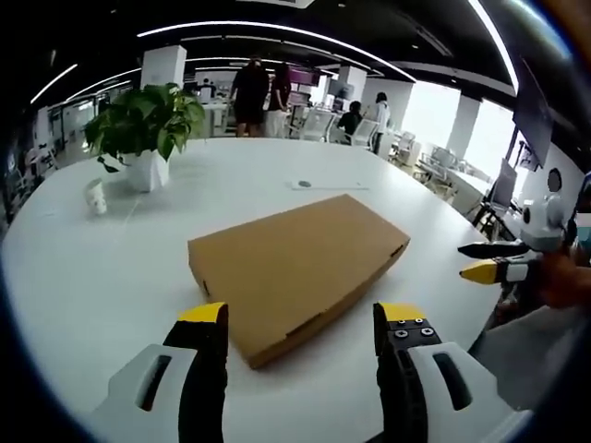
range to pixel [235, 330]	145 mm.
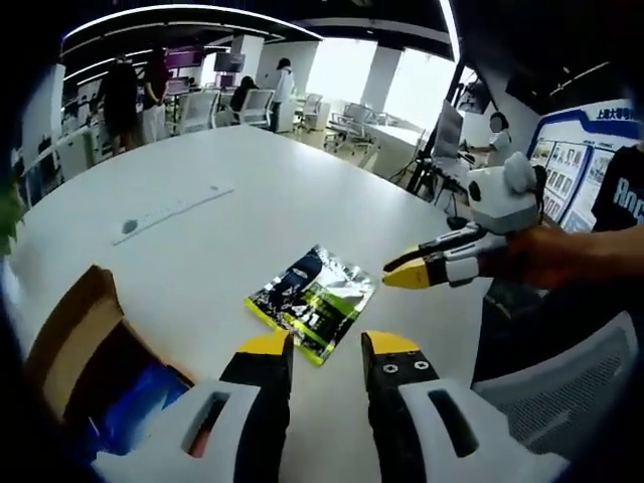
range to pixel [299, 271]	305 mm.
